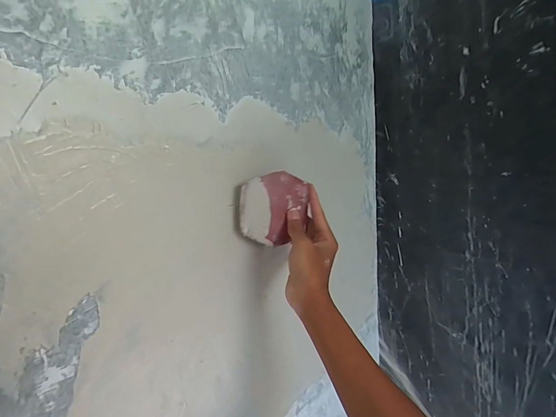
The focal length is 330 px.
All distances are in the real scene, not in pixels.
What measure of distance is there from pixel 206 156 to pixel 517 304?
669mm

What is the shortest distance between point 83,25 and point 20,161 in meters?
0.135

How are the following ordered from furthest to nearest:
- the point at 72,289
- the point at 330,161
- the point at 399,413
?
the point at 330,161 → the point at 399,413 → the point at 72,289

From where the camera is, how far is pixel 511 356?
71.8 centimetres

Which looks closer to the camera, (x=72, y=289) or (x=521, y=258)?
(x=72, y=289)

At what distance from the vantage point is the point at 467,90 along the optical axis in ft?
1.931

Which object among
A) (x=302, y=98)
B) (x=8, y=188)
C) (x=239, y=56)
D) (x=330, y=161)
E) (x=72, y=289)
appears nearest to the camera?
(x=8, y=188)

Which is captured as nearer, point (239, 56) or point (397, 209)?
point (239, 56)

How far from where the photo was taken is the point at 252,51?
44.6 cm

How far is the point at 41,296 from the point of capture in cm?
29.6

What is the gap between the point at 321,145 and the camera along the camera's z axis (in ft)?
1.910

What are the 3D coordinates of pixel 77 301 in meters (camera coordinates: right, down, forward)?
(-0.191, 0.089, 0.318)

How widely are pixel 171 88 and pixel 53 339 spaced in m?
0.275

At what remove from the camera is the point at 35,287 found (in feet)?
0.959

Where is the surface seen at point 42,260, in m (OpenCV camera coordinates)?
(-0.208, 0.046, 0.295)

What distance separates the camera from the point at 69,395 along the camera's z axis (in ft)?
1.041

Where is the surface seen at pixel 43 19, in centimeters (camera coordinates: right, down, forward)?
(-19.8, -16.0, 28.1)

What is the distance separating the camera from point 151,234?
0.361 m

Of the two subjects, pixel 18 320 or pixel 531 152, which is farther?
pixel 531 152

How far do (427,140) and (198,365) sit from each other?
0.575 meters

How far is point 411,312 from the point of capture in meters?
0.856

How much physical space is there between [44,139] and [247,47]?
268 millimetres

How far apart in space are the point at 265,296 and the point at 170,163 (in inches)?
9.62
